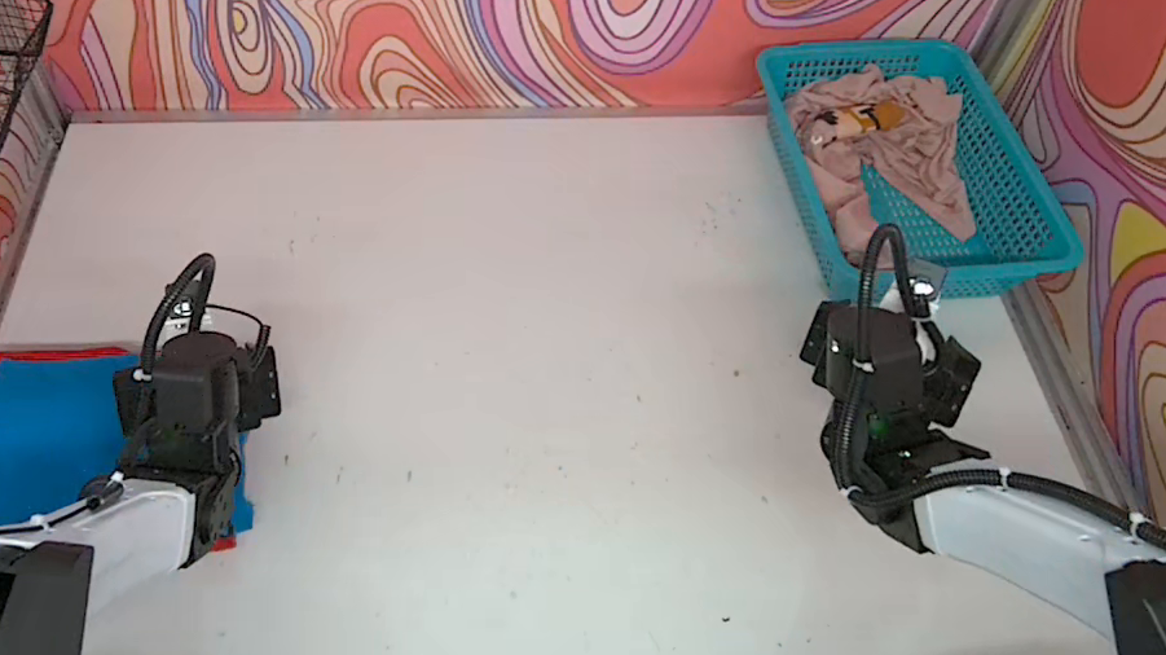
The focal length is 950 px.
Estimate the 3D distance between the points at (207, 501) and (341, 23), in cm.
66.2
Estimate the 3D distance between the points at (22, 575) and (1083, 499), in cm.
57.7
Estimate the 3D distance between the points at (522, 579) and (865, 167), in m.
0.658
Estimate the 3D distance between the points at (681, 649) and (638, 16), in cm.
72.0
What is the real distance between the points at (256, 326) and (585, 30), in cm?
59.8
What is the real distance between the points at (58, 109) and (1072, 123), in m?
1.235
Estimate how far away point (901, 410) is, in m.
0.701
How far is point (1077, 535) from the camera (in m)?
0.524
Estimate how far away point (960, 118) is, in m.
1.150
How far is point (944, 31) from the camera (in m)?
1.200
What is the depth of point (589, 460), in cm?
93.6
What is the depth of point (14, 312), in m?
1.063
